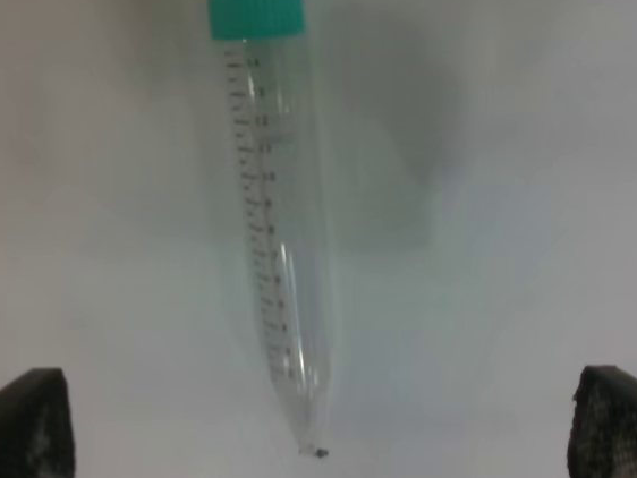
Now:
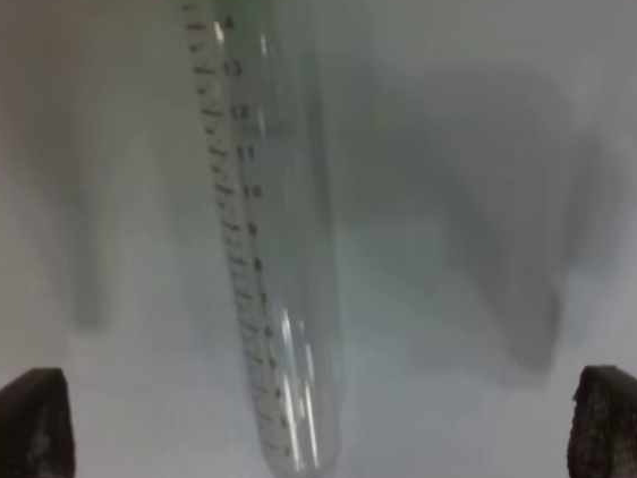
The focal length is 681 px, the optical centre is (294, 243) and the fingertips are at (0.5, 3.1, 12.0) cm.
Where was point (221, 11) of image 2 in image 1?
[251, 56]
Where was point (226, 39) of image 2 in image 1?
[253, 73]
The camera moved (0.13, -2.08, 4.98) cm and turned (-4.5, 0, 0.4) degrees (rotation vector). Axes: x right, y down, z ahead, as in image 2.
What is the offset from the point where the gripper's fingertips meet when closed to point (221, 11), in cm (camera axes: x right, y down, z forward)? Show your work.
Match in image 1: (251, 56)
Lens distortion: small
Corrected for the turn = (251, 56) rotated by (4.5, 0, -0.4) degrees = (248, -3)
Disparity in x = 248 - 221 = 27 px
Pixels from centre = 248 - 294 = -46 px
Depth = (focal length × move right - pixels from centre × move ahead) / disparity = (681 × 0.13 - (-46) × 4.98) / 27 = (88.53 - (-229.08)) / 27 = 317.61 / 27 = 11.8 cm
Right of the camera = (x - centre x) × depth / focal length = (221 - 294) × 11.8 / 681 = -1.3 cm
Down from the camera = (y - centre y) × depth / focal length = (11 - 243) × 11.8 / 681 = -4.0 cm
From the fingertips = (right, down, depth) - fingertips = (-1.3, -4.0, 11.8) - (0.5, 3.1, 12.0) = (-1.8, -7.1, -0.2) cm
If I closed now, would that point be between the fingertips? no
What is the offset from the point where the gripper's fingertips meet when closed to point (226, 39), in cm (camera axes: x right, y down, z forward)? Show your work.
Match in image 1: (253, 73)
Lens distortion: small
Corrected for the turn = (253, 73) rotated by (4.5, 0, -0.4) degrees = (251, 15)
Disparity in x = 251 - 226 = 25 px
Pixels from centre = 251 - 294 = -43 px
Depth = (focal length × move right - pixels from centre × move ahead) / disparity = (681 × 0.13 - (-43) × 4.98) / 25 = (88.53 - (-214.14)) / 25 = 302.67 / 25 = 12.1 cm
Right of the camera = (x - centre x) × depth / focal length = (226 - 294) × 12.1 / 681 = -1.2 cm
Down from the camera = (y - centre y) × depth / focal length = (39 - 243) × 12.1 / 681 = -3.6 cm
From the fingertips = (right, down, depth) - fingertips = (-1.2, -3.6, 12.1) - (0.5, 3.1, 12.0) = (-1.7, -6.7, 0.1) cm
If I closed now, would that point be between the fingertips? no
